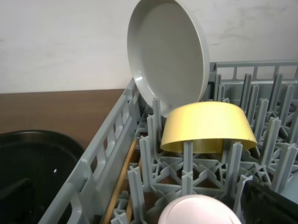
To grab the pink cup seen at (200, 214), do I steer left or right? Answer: Right
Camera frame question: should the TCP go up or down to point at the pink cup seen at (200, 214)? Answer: Down
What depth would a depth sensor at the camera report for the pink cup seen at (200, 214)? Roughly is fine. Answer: 14 cm
